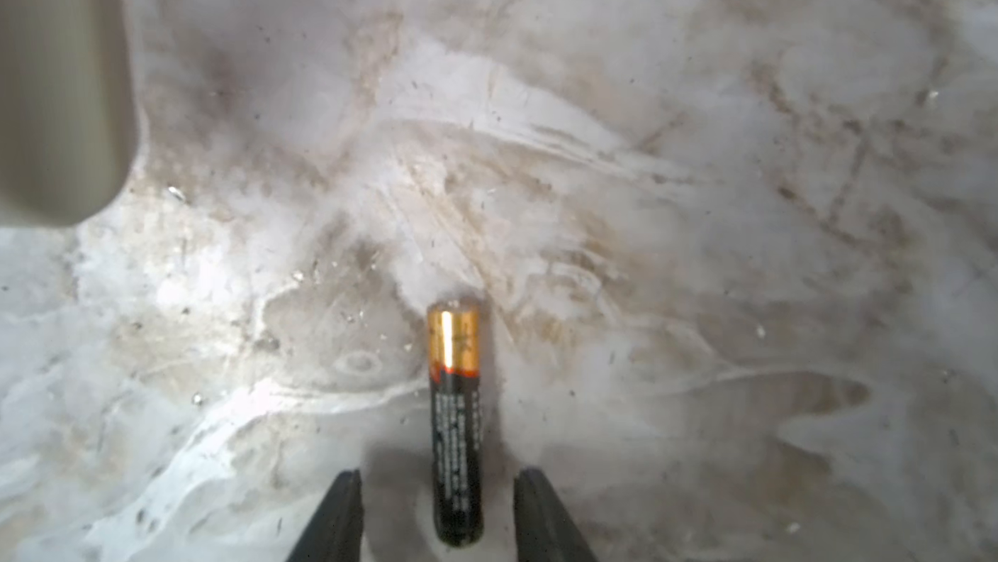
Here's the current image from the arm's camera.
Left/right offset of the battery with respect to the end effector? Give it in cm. 0.4 cm right
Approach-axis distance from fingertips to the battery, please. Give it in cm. 0.7 cm
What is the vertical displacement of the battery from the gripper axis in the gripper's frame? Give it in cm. 1.1 cm up
